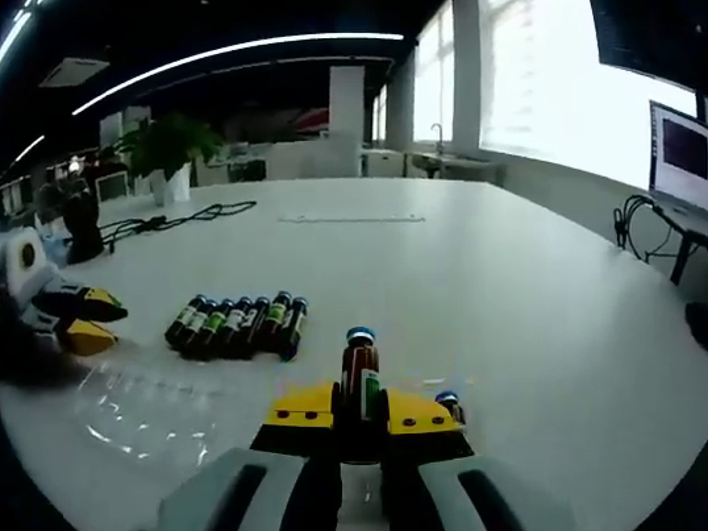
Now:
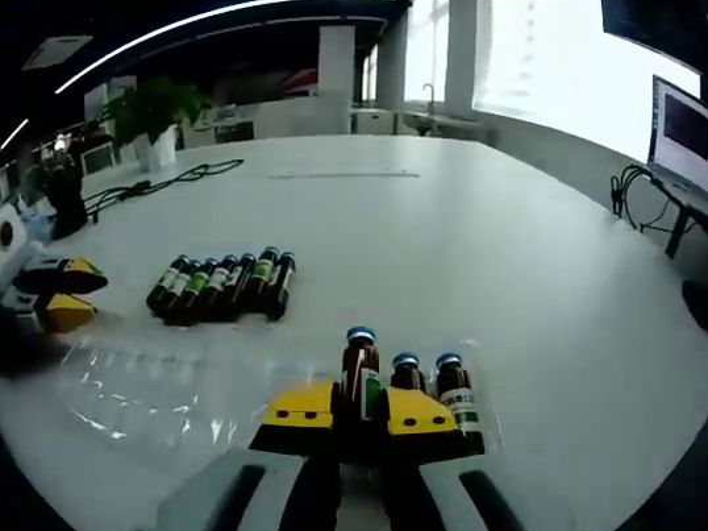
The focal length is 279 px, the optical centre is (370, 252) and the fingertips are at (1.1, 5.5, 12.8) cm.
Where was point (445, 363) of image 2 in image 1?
[443, 400]
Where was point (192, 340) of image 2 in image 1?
[209, 374]
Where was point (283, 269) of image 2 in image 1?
[295, 313]
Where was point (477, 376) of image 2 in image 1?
[472, 412]
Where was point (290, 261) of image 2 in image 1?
[301, 306]
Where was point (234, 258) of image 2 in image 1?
[249, 301]
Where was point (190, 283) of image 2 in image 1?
[207, 322]
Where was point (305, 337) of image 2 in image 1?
[315, 374]
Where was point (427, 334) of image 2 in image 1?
[428, 372]
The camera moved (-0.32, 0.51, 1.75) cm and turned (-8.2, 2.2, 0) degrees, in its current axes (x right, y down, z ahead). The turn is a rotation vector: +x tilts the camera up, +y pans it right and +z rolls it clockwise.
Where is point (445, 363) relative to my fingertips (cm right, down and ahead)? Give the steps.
Match in image 1: (443, 400)
Lens distortion: too large to triangulate
Estimated depth ≈ 14.4 cm
Right of the camera ≈ 4.2 cm
Down from the camera ≈ 6.2 cm
Offset = (right, down, depth) - fingertips = (4.2, 6.2, 14.4) - (1.1, 5.5, 12.8) = (3.1, 0.7, 1.6) cm
Between the fingers? no
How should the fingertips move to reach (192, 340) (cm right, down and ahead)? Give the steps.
Match in image 1: (209, 374)
Lens distortion: too large to triangulate
Estimated depth ≈ 16.3 cm
Right of the camera ≈ -12.7 cm
Down from the camera ≈ 6.3 cm
Offset = (right, down, depth) - fingertips = (-12.7, 6.3, 16.3) - (1.1, 5.5, 12.8) = (-13.8, 0.8, 3.5) cm
Between the fingers? no
